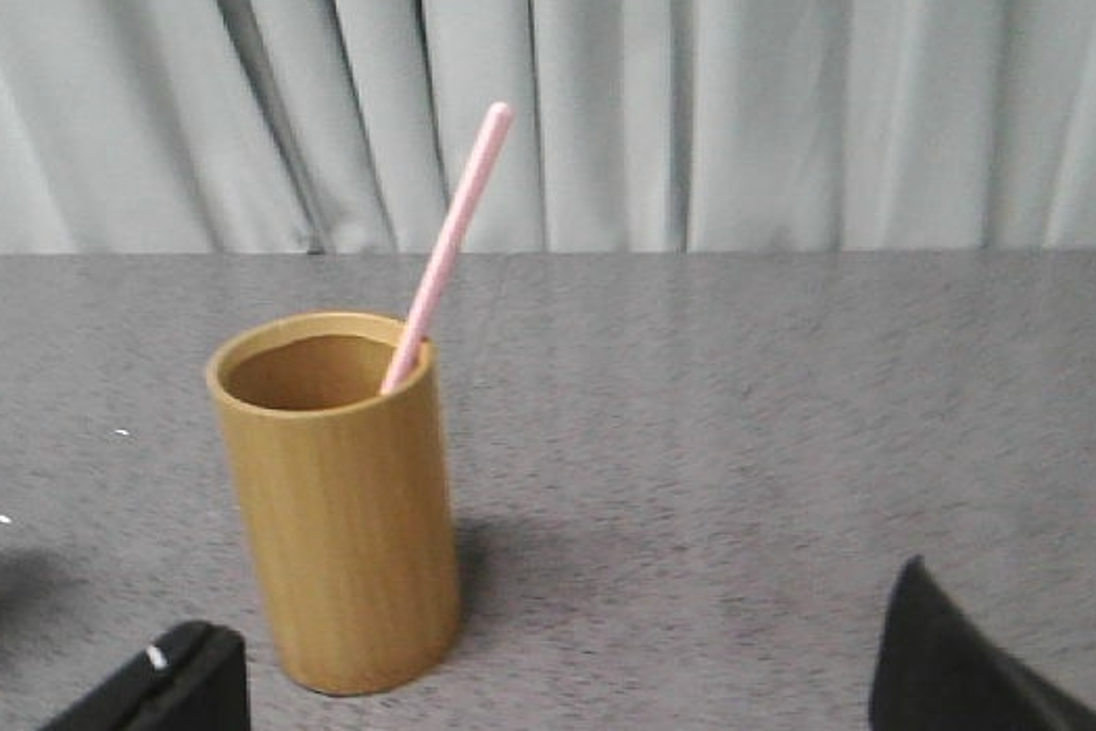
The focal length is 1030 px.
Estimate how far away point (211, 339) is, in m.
0.691
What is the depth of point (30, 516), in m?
0.525
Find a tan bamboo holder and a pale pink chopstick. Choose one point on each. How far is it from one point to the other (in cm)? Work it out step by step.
Tan bamboo holder: at (335, 460), depth ~ 35.3 cm
Pale pink chopstick: at (487, 147), depth ~ 34.8 cm
Difference across the image ~ 11.9 cm
Depth difference = 35.3 - 34.8 = 0.5 cm
Distance = sqrt(difference across the image**2 + depth difference**2) = sqrt(11.9**2 + 0.5**2) = 11.9 cm
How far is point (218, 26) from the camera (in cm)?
71.1
